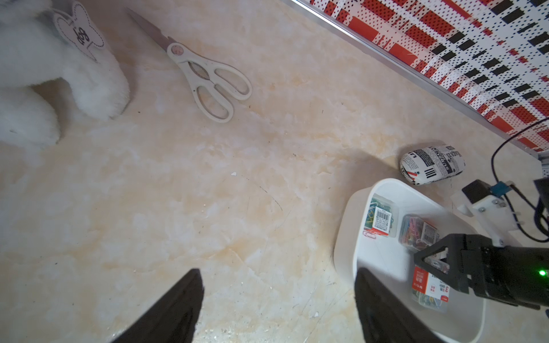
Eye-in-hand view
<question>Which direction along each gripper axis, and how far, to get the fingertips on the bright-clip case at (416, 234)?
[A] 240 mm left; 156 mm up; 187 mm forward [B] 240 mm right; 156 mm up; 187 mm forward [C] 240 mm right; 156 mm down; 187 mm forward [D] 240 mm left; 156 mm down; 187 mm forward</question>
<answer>C</answer>
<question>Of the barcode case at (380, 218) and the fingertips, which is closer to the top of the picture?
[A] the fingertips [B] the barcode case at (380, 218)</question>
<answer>B</answer>
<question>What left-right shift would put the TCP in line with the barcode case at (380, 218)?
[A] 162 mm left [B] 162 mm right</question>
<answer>B</answer>
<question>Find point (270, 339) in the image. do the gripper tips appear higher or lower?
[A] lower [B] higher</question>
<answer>B</answer>
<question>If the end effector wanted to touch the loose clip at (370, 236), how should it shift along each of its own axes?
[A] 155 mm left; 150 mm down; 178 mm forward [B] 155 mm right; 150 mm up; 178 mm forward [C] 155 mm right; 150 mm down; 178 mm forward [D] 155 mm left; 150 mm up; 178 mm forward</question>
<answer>C</answer>
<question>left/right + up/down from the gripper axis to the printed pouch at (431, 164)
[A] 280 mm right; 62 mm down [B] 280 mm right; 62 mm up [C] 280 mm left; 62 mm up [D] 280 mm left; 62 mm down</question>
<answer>A</answer>
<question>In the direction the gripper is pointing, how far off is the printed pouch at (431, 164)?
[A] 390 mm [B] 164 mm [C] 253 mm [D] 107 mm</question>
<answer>C</answer>
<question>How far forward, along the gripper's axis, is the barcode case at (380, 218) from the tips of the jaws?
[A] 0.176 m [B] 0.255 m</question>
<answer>A</answer>
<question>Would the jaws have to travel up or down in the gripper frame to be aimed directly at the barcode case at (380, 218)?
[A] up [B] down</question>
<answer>B</answer>
